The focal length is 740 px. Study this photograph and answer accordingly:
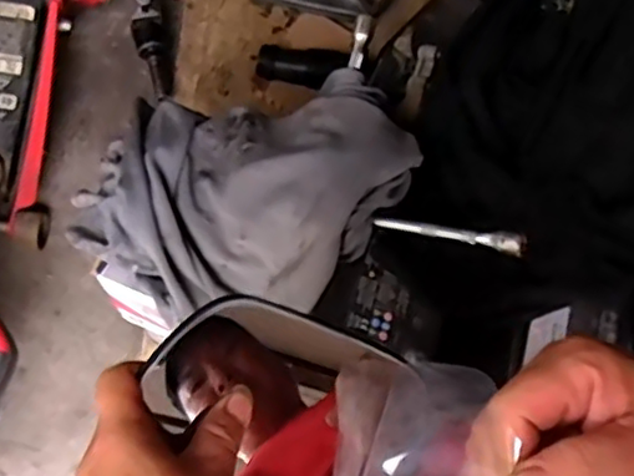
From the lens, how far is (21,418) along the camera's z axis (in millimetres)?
1319

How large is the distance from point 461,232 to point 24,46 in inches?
38.01

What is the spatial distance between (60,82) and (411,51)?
75.9 centimetres

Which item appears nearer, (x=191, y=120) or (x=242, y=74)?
(x=191, y=120)

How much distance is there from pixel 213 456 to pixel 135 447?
39 millimetres

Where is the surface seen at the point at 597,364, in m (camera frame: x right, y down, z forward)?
(0.118, 0.053, 0.314)

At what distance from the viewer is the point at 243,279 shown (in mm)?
923

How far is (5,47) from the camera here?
1.364m

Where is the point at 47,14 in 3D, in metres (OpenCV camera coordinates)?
(-0.498, -0.414, 1.372)

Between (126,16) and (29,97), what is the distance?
287 millimetres

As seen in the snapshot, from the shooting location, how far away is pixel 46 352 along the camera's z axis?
1353 mm

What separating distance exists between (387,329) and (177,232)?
0.281 m

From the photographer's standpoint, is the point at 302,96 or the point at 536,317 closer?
the point at 536,317

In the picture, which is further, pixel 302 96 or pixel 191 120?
pixel 302 96

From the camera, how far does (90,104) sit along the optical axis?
1483mm

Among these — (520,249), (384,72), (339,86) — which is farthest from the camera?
(384,72)

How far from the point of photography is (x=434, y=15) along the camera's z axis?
1.588 metres

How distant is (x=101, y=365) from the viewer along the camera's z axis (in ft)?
4.489

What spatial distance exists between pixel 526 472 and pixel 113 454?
0.181 metres

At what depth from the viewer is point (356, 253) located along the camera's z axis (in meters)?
0.856

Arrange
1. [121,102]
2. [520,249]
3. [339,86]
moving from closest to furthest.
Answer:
[520,249]
[339,86]
[121,102]

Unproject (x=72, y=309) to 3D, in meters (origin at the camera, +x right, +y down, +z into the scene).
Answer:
(-0.451, 0.132, 1.369)

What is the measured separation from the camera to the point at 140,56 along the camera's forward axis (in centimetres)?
153.1
